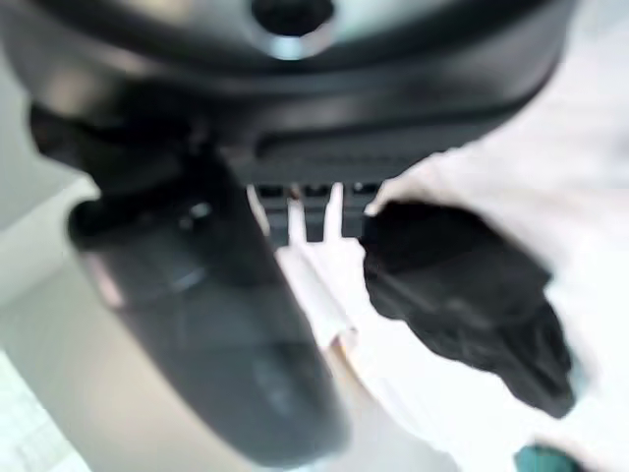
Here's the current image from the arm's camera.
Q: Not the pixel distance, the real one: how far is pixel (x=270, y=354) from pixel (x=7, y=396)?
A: 2277 millimetres
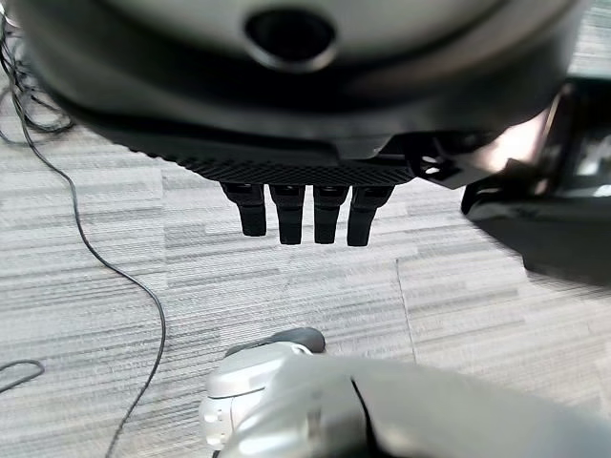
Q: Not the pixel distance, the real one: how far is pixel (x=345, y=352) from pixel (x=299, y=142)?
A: 612 millimetres
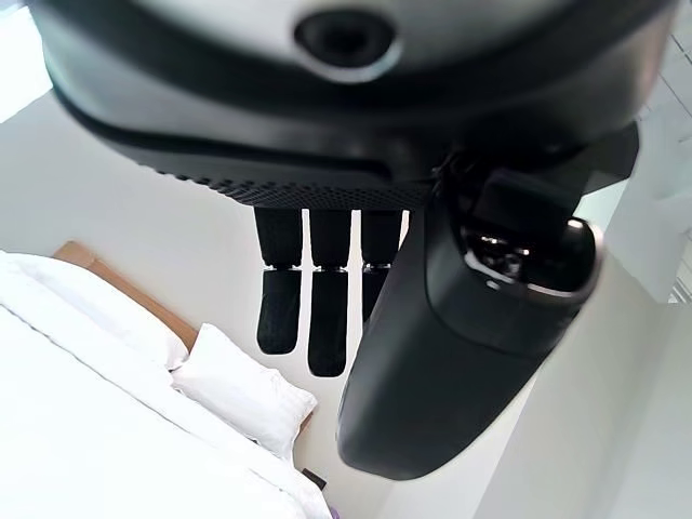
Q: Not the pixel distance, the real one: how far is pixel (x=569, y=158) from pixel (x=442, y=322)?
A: 39 millimetres
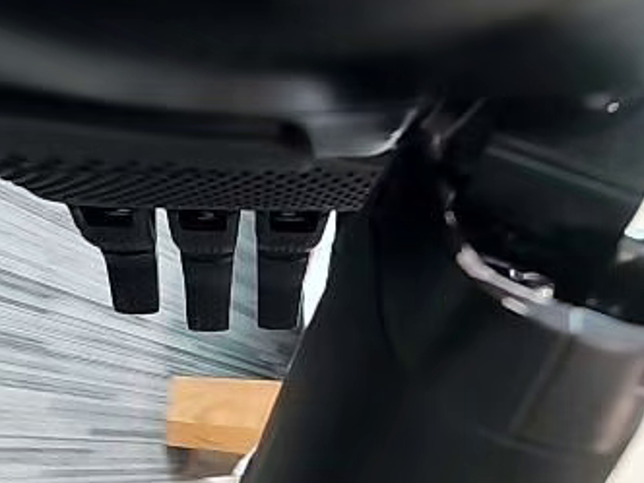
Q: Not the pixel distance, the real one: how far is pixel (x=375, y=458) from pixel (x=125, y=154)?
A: 44 millimetres
